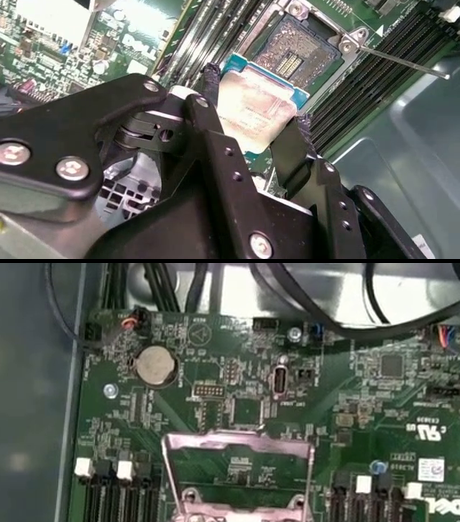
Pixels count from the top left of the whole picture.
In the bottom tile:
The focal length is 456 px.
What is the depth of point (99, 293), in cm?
25.4
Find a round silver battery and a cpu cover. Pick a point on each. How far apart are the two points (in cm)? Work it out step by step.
Round silver battery: pixel (157, 363), depth ≈ 23.3 cm
Cpu cover: pixel (239, 477), depth ≈ 23.4 cm
Offset across the image ≈ 7.2 cm
Depth offset = 23.4 − 23.3 = 0.1 cm
Distance = √(offset across the image² + depth offset²) = √(7.2² + 0.1²) = 7.2 cm
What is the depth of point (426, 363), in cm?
23.9
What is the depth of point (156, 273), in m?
0.253
